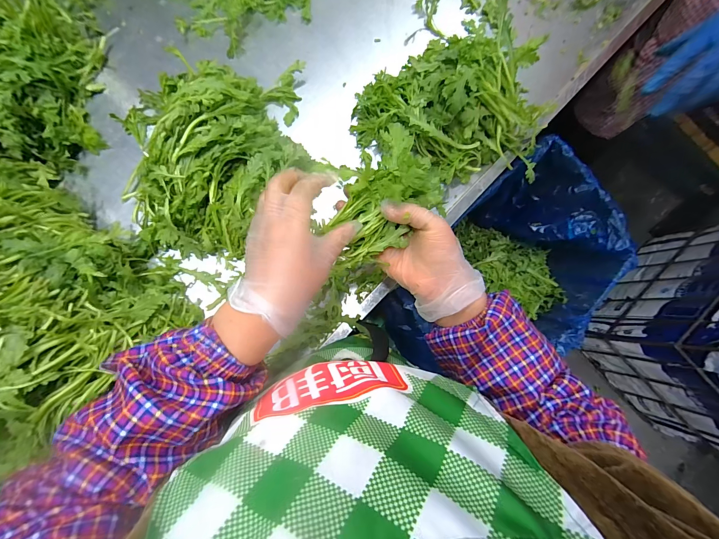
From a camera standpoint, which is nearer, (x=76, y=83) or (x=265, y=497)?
(x=265, y=497)

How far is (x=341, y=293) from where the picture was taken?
0.473 metres

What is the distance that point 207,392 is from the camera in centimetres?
23.5

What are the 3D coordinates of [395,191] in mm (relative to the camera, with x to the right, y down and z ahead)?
(34, -73, 292)

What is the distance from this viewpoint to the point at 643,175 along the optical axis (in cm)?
145.3

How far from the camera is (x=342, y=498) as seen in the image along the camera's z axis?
16.7 centimetres

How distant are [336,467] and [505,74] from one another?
523mm

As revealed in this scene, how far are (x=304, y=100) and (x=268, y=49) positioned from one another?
0.106m

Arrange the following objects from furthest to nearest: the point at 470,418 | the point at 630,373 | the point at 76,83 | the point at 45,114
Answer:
the point at 630,373, the point at 76,83, the point at 45,114, the point at 470,418

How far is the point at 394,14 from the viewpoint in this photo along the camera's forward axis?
542mm

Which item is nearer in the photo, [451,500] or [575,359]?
[451,500]

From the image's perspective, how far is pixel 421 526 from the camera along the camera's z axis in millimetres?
154

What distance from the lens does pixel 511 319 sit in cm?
29.7

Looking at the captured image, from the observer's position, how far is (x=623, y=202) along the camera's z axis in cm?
156.3

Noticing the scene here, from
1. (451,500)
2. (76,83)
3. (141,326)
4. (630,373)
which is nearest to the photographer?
(451,500)

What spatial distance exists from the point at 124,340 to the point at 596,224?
79.8cm

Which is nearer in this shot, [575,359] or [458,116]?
[458,116]

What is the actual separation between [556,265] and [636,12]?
0.495 m

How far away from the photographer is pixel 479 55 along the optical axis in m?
0.420

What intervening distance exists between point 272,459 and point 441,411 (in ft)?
0.395

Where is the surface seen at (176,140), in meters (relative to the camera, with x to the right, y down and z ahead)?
(-0.242, -0.170, 0.409)

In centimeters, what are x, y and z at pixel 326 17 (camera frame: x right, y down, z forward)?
(-5.6, -43.2, 53.1)

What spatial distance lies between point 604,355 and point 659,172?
2.986 ft
